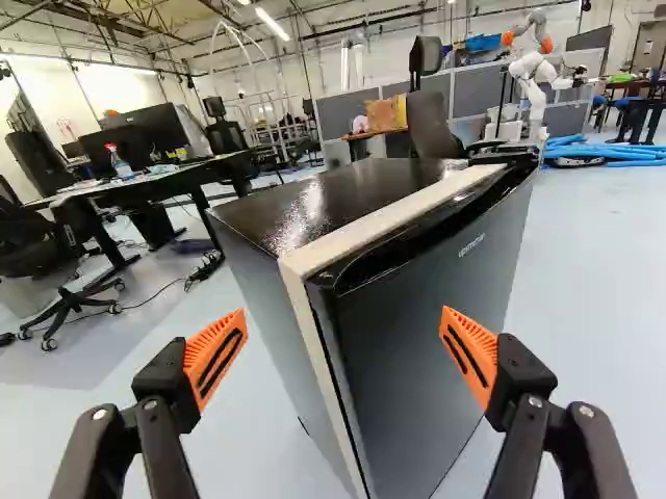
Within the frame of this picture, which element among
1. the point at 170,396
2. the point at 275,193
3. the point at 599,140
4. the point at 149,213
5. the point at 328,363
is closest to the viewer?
the point at 170,396

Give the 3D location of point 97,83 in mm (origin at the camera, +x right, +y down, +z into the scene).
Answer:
(-4852, -3484, 4698)

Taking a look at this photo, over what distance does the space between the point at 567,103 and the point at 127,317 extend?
4.97m

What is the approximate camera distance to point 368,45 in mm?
6719

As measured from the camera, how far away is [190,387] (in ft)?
0.39

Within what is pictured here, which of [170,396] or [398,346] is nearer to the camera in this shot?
[170,396]

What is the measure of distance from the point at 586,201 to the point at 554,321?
5.537 ft

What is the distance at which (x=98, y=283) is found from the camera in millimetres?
2128

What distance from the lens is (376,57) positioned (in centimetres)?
686.6

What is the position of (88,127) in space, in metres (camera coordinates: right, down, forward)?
(-4.951, -2.587, 4.679)

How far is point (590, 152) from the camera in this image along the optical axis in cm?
277.3

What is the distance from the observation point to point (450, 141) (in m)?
1.60

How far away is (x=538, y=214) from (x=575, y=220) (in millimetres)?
243

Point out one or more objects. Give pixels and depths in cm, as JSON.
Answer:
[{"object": "table", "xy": [156, 188], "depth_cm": 149.9}, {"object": "bottle", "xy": [121, 166], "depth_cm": 177.4}, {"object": "pale strip", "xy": [363, 226], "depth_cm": 28.9}, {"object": "door", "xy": [428, 323], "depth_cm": 33.2}]

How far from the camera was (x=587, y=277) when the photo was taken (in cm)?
128.1

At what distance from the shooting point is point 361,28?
6.20 metres

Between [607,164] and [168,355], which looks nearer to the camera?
[168,355]

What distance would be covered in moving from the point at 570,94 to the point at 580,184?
1445mm
